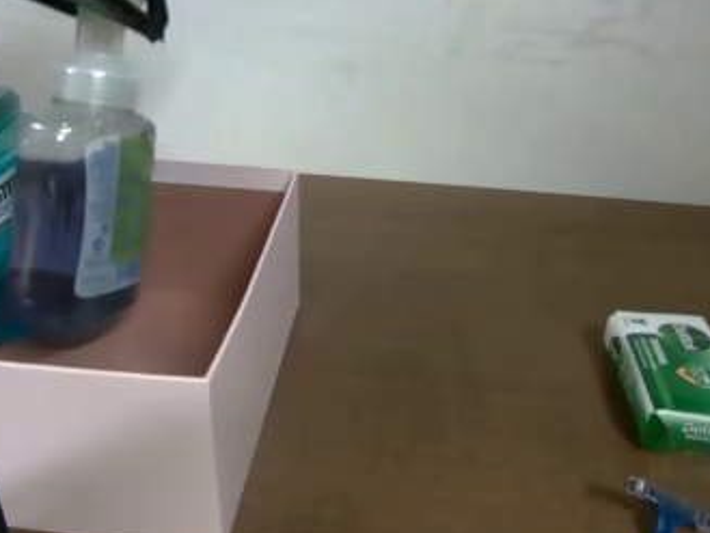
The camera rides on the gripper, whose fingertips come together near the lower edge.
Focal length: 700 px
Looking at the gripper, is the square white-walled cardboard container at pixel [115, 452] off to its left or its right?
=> left
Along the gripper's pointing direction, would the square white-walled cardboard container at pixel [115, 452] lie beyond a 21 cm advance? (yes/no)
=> no
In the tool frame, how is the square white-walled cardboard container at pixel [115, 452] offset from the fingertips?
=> left by 8.5 cm, down by 10.3 cm, forward by 13.3 cm
